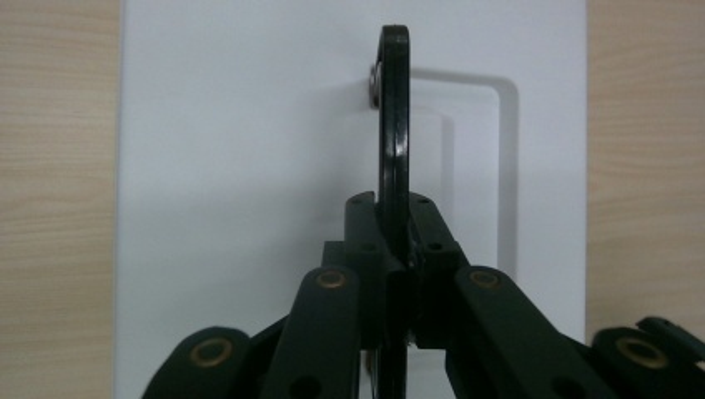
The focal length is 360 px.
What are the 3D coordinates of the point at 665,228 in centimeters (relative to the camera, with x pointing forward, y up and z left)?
(35.0, -2.8, -30.7)

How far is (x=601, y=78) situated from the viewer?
325mm

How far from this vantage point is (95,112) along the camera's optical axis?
249mm

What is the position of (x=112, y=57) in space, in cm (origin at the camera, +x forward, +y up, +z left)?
(24.9, 9.9, 16.8)

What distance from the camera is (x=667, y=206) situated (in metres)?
0.350

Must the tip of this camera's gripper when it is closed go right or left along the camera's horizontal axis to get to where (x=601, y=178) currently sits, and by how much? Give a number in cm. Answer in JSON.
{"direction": "right", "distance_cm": 22.0}

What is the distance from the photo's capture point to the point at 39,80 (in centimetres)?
24.2

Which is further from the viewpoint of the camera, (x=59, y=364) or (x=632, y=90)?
(x=632, y=90)

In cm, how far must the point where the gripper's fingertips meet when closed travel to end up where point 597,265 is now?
31.8

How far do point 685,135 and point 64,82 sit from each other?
1.747 feet

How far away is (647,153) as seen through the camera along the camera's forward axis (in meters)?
0.341

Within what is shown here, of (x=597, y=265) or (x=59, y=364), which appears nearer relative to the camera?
(x=59, y=364)

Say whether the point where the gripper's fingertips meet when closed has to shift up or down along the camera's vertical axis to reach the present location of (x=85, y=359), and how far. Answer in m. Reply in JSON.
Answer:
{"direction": "down", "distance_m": 0.107}

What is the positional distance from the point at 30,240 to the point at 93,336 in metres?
0.080

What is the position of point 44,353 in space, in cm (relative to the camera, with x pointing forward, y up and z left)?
(25.1, -10.7, 21.6)

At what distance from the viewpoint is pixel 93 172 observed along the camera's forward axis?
0.251 meters

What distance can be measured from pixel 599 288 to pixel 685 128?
17.8 centimetres

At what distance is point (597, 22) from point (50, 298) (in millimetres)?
493

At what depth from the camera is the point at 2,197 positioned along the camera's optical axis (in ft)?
0.792

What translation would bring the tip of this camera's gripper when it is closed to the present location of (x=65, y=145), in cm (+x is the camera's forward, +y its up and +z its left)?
(13.3, 4.5, 20.8)

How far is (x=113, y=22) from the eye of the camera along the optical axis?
24.8 cm

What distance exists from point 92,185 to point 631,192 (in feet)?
1.494

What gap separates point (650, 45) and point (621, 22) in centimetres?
3.9

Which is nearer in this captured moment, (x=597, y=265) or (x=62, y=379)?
(x=62, y=379)

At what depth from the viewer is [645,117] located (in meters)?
0.338
